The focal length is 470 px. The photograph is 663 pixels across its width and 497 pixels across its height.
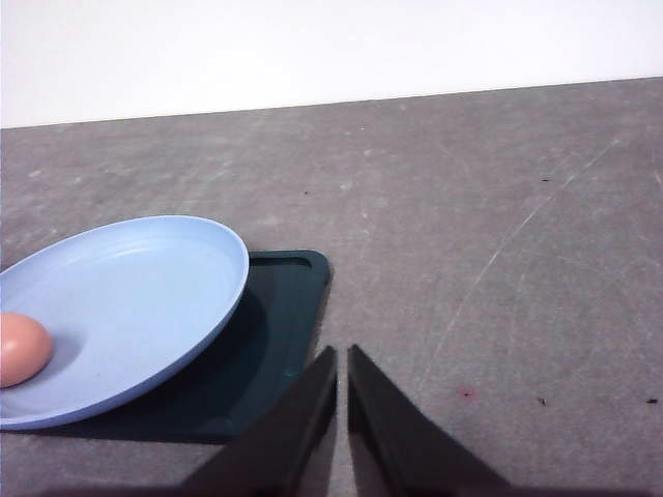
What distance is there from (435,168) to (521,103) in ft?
0.710

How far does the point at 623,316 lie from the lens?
28.3cm

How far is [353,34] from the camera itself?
64.2cm

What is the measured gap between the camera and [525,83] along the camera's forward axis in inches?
25.68

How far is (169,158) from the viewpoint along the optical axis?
0.587 m

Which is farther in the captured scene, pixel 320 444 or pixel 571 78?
pixel 571 78

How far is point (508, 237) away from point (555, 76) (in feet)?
1.289

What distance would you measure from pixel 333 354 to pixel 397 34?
0.612 m

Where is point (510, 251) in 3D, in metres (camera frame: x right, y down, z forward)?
(0.126, 0.003, 0.350)

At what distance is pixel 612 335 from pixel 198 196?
0.390 m

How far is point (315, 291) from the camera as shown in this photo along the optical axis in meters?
0.326

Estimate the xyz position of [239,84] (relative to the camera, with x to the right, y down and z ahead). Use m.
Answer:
(-0.150, -0.243, 0.699)

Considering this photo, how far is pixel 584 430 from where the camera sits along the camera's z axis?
0.741 feet

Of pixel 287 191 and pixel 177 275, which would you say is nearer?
pixel 177 275

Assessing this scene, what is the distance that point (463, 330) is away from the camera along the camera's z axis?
289 mm

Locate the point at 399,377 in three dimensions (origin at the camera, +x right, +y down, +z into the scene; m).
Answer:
(0.033, 0.073, 0.265)

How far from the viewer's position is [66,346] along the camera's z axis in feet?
0.987

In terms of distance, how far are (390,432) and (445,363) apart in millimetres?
200

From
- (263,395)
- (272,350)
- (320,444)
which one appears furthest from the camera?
(272,350)

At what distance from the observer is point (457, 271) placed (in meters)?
0.337

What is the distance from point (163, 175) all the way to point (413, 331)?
0.383 m

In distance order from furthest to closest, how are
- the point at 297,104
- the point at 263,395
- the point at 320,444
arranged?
the point at 297,104 > the point at 263,395 > the point at 320,444

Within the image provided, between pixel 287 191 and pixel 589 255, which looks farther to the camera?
pixel 287 191
